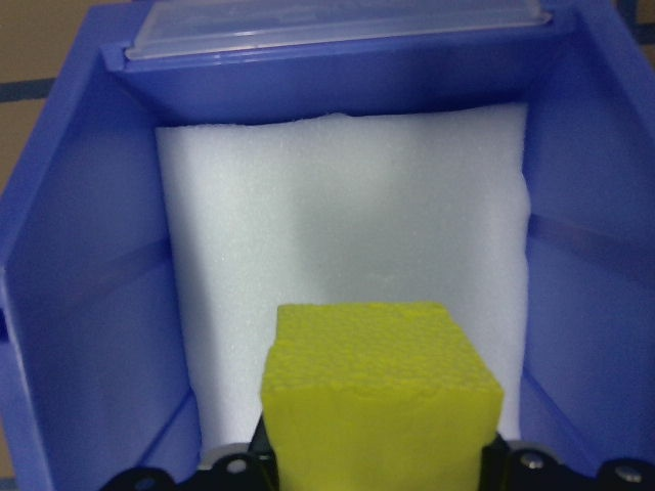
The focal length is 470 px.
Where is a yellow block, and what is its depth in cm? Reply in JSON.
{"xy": [381, 394], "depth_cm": 11.3}
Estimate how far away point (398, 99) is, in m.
0.208
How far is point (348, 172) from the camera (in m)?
0.221
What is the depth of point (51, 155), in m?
0.153
